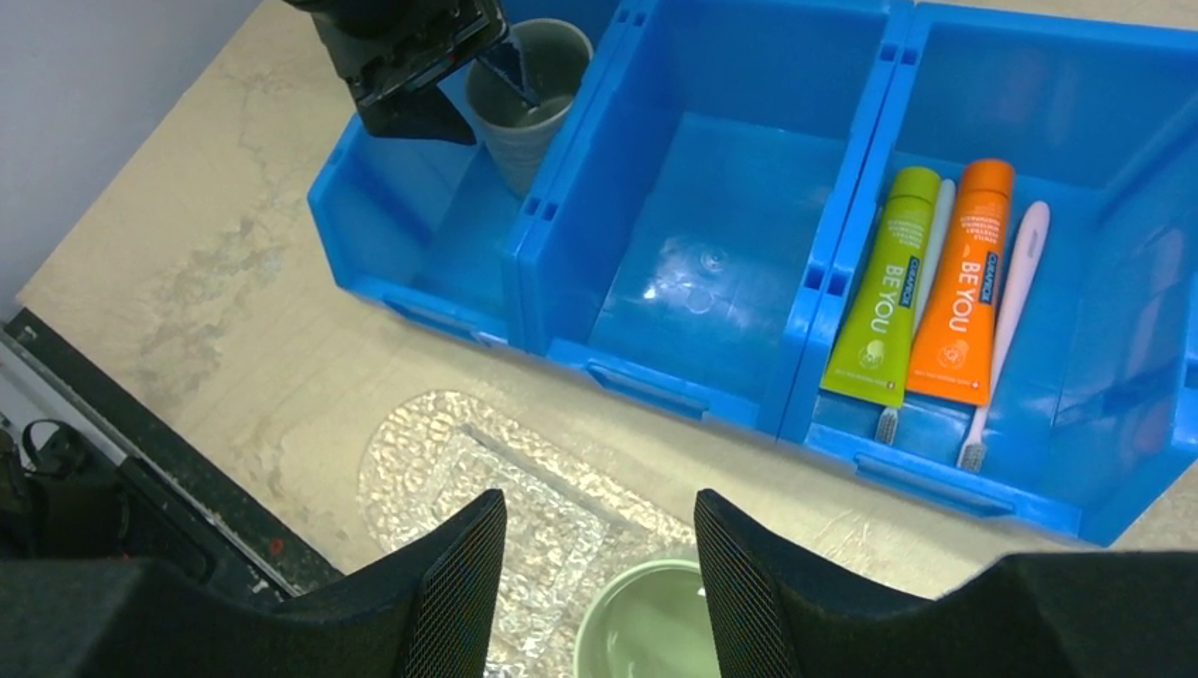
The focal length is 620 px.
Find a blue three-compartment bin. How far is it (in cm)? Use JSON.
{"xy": [663, 274], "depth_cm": 42.4}
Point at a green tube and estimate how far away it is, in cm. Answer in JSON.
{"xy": [870, 352], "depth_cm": 35.9}
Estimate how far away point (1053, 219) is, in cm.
37.8
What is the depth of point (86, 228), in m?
0.573
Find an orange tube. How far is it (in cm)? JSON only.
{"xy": [954, 339], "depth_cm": 35.2}
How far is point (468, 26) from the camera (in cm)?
29.2
